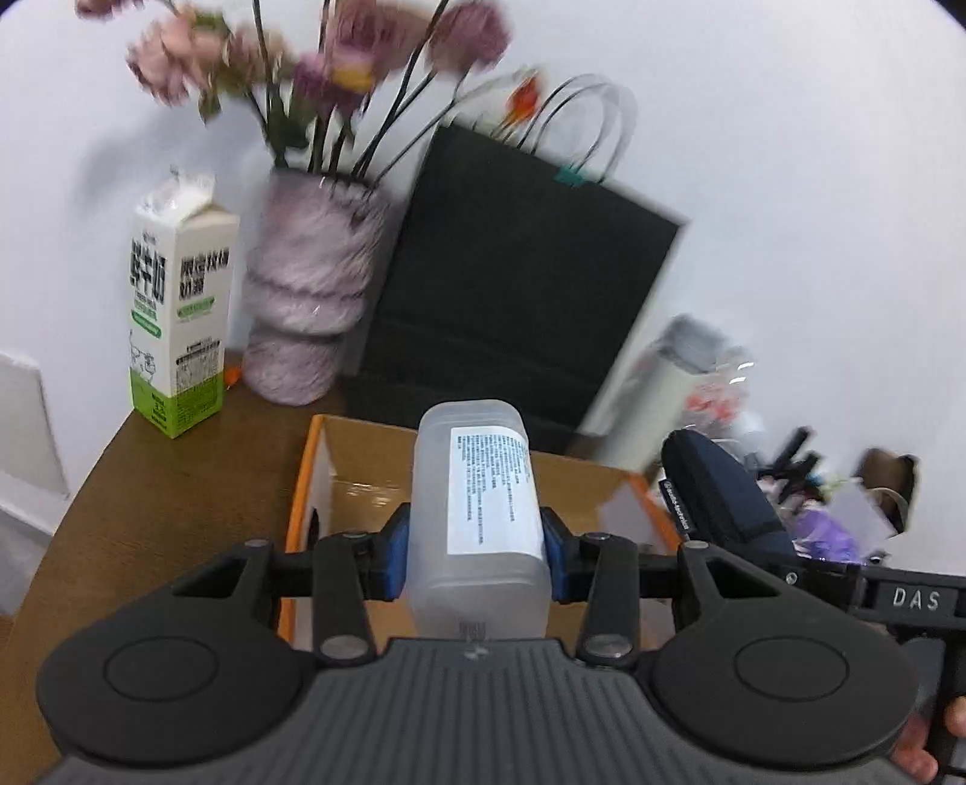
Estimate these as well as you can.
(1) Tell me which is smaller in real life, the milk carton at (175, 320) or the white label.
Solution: The white label.
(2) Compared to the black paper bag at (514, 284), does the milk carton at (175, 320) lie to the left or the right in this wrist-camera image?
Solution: Left.
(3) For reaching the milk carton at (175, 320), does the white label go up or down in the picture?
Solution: Up.
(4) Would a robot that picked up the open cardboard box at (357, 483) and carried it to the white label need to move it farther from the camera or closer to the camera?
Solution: Closer.
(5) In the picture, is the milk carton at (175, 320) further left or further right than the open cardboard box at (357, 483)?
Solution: Left.
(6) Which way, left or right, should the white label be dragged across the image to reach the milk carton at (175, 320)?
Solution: Left.
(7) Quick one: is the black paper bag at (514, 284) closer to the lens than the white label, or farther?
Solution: Farther.
